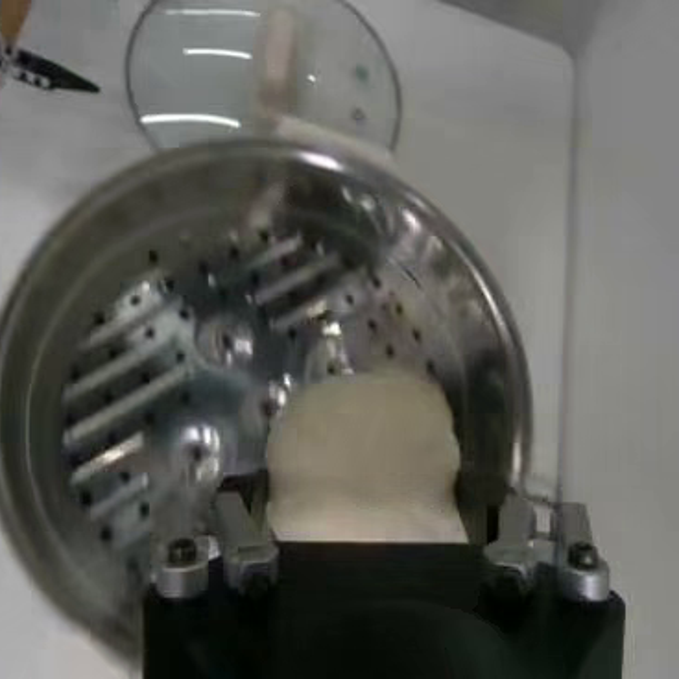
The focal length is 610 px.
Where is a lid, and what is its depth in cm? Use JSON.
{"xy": [226, 56], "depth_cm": 61.3}
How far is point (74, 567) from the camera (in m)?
0.32
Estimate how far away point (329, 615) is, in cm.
13.7
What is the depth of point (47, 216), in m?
0.54
